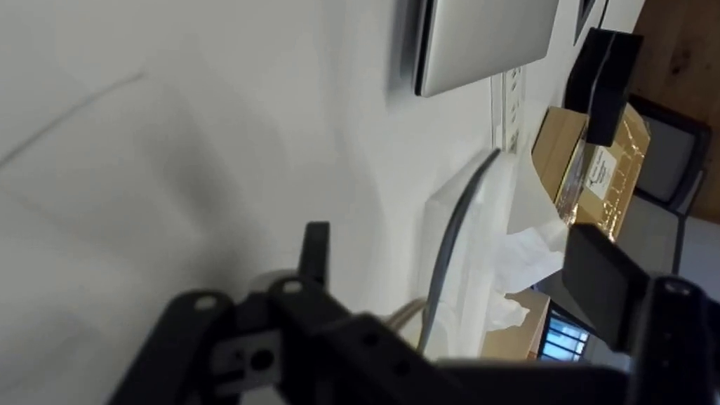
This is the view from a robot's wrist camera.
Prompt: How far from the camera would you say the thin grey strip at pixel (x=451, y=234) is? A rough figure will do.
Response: The thin grey strip at pixel (x=451, y=234) sits about 324mm away.

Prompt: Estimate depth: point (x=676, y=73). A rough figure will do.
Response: Roughly 2182mm from the viewpoint.

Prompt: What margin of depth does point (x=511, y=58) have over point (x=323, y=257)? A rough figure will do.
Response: Depth difference is 207mm.

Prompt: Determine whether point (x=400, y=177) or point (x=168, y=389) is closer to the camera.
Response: It's point (x=168, y=389).

